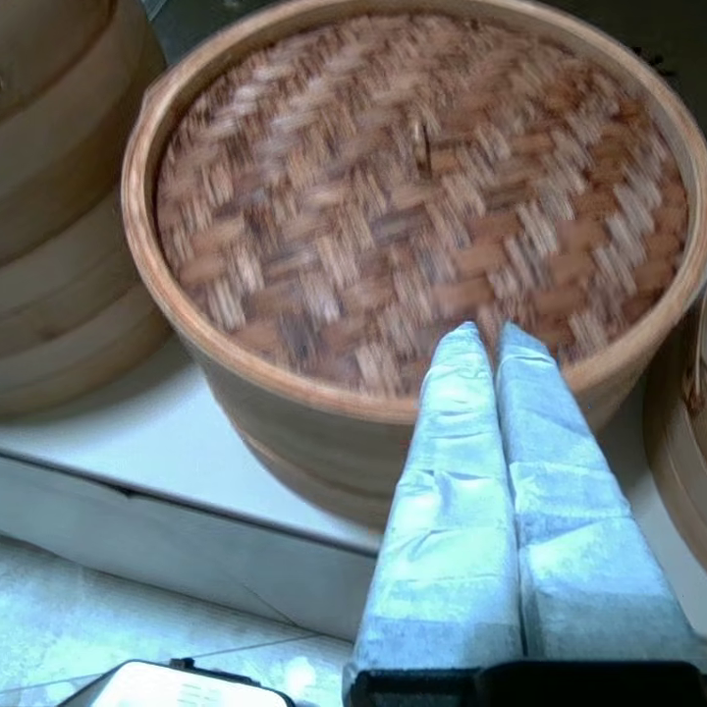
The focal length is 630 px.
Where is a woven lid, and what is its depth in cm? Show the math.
Position in the image: (419, 173)
Endpoints: (164, 249), (669, 148)
Span in pixels = sqrt((669 - 164)^2 + (249 - 148)^2) = 515 px
Real span: about 24.4 cm
Distance from the camera = focal length * real span / span in pixels = 630 * 24.4 / 515 = 29.8 cm
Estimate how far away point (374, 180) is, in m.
0.282
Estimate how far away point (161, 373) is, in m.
0.425
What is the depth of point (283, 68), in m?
0.325
